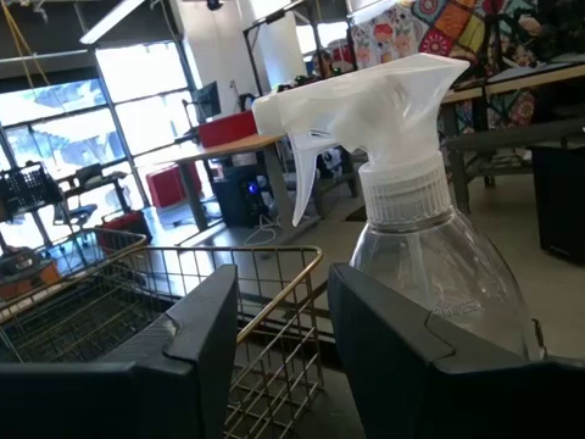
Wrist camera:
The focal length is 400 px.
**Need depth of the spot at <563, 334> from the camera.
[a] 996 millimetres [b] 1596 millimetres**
[b]

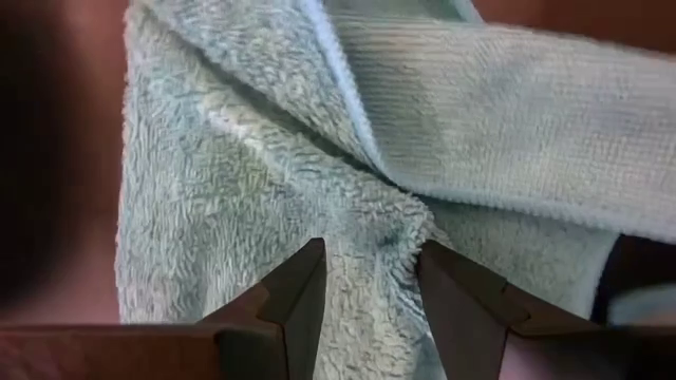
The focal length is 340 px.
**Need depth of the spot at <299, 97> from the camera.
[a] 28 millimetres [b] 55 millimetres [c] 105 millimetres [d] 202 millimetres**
[c]

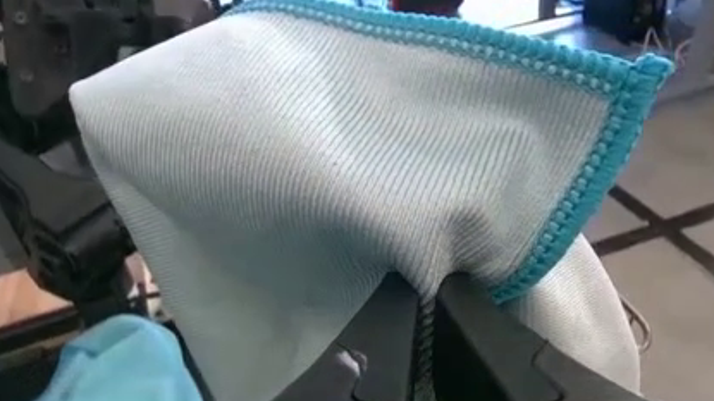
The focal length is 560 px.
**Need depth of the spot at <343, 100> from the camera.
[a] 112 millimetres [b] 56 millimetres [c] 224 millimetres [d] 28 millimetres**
[a]

